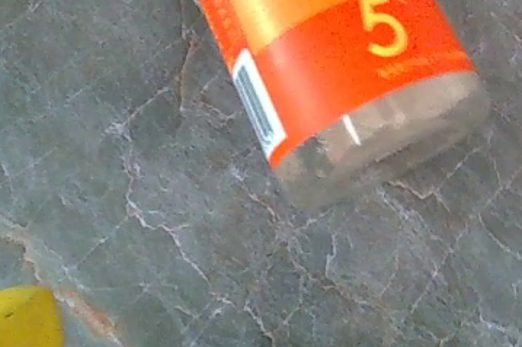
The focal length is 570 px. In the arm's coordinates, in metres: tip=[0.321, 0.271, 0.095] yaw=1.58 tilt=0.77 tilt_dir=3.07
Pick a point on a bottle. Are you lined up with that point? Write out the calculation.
Bottle: at (358, 83)
Where the gripper would land if lowered straight down: (323, 302)
Error right in the picture ≈ 0.004 m
Error up in the picture ≈ 0.048 m
Picture right, in the arm's axes = (cos(yaw), sin(yaw)) = (cos(1.58), sin(1.58)) = (-0.009, 1.000)
Picture up, in the arm's axes = (-sin(yaw), cos(yaw)) = (-1.000, -0.009)
Move = error right × picture right + error up × picture up = 0.004 × (-0.009, 1.000) + 0.048 × (-1.000, -0.009) = (-0.048, 0.004) m
Target = tip + move = (0.321, 0.271) + (-0.048, 0.004) = (0.273, 0.275) m
Length of the move = √((-0.048)² + 0.004²) = 0.048 m
Lined up (within 0.02 m)? 0.048 ≥ 0.02, so no
